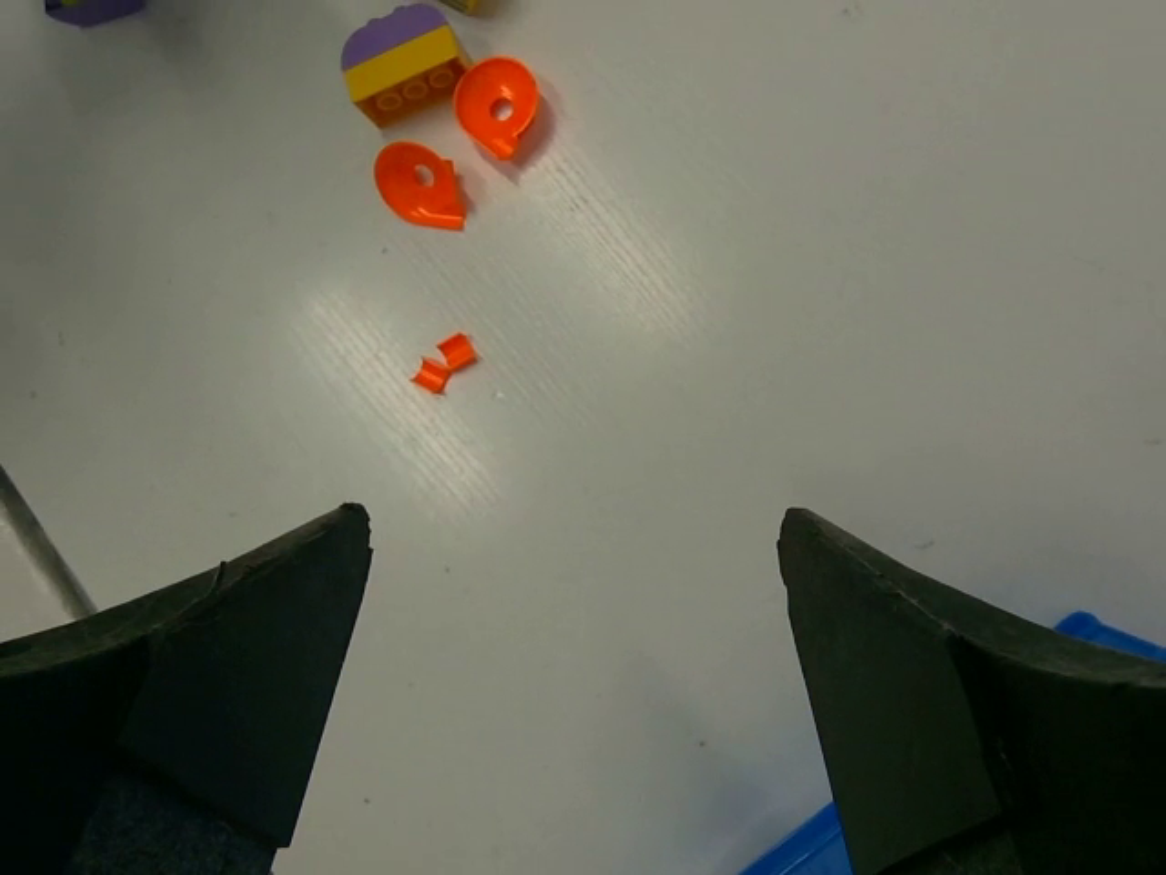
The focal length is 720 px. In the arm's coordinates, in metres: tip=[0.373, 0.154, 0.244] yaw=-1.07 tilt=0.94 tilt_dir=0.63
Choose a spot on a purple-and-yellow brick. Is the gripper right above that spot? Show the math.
Purple-and-yellow brick: pixel (403, 62)
Going straight down, the gripper lands at: (666, 492)
Gap right in the picture ≈ -0.136 m
Gap up in the picture ≈ 0.227 m
Picture right, in the arm's axes = (cos(yaw), sin(yaw)) = (cos(-1.07), sin(-1.07)) = (0.480, -0.877)
Picture up, in the arm's axes = (-sin(yaw), cos(yaw)) = (0.877, 0.480)
Move = gap right × picture right + gap up × picture up = -0.136 × (0.480, -0.877) + 0.227 × (0.877, 0.480) = (0.134, 0.228) m
Goal = tip + move = (0.373, 0.154) + (0.134, 0.228) = (0.507, 0.382) m
Distance to move = √(0.134² + 0.228²) = 0.264 m
Lined up (within 0.02 m)? 0.264 ≥ 0.02, so no
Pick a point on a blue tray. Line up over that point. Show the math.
Blue tray: pixel (811, 848)
Going straight down, the gripper lands at: (666, 492)
Gap right in the picture ≈ 0.071 m
Gap up in the picture ≈ -0.166 m
Picture right, in the arm's axes = (cos(yaw), sin(yaw)) = (cos(-1.07), sin(-1.07)) = (0.480, -0.877)
Picture up, in the arm's axes = (-sin(yaw), cos(yaw)) = (0.877, 0.480)
Move = gap right × picture right + gap up × picture up = 0.071 × (0.480, -0.877) + (-0.166) × (0.877, 0.480) = (-0.112, -0.142) m
Goal = tip + move = (0.373, 0.154) + (-0.112, -0.142) = (0.261, 0.012) m
Distance to move = √((-0.112)² + (-0.142)²) = 0.181 m
Lined up already (within 0.02 m)? 0.181 ≥ 0.02, so no
